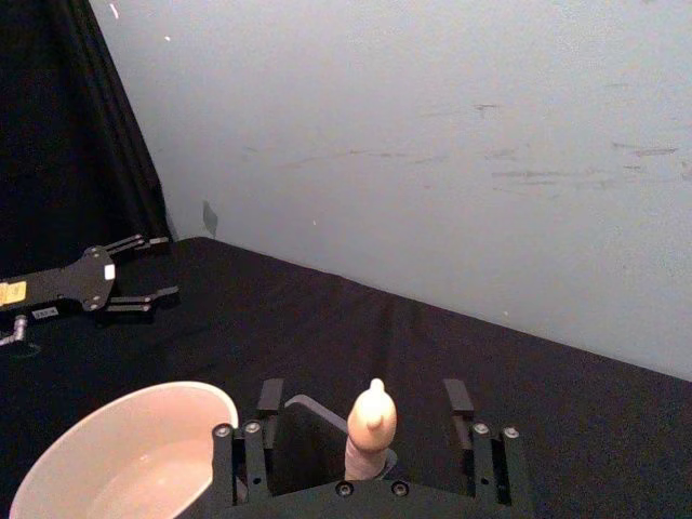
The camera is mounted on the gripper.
Find a dark curtain. Give the pixel, then the depth in cm. Not visible? Then just say "None". column 66, row 120, 88.9 cm
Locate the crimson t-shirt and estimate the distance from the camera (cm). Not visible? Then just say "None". None
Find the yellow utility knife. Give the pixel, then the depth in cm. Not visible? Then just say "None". None
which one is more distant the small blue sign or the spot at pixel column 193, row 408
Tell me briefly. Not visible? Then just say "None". None
